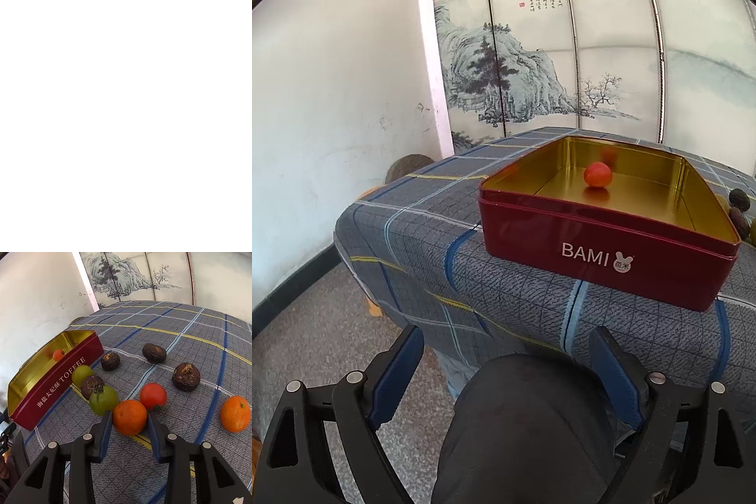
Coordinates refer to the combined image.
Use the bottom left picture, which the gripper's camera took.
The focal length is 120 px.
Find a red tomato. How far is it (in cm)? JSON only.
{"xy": [153, 396], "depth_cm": 12.3}
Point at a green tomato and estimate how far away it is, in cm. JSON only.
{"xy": [103, 400], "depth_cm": 12.5}
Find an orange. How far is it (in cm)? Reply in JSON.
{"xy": [130, 416], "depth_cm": 10.5}
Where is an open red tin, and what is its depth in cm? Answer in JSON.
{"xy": [60, 387], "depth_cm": 18.5}
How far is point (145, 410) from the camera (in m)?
0.113
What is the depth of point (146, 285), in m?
0.866
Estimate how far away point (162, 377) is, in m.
0.166
